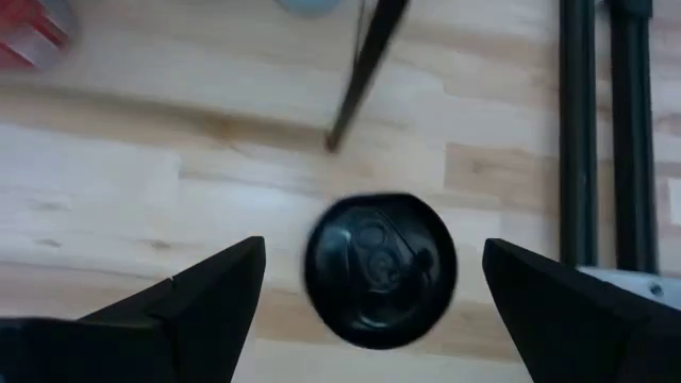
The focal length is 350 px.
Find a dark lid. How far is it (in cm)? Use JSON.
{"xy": [381, 254], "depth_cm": 11.7}
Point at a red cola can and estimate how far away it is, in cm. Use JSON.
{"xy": [36, 20], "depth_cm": 19.7}
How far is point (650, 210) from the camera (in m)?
0.293
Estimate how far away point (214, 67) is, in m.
0.239
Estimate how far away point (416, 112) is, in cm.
30.7
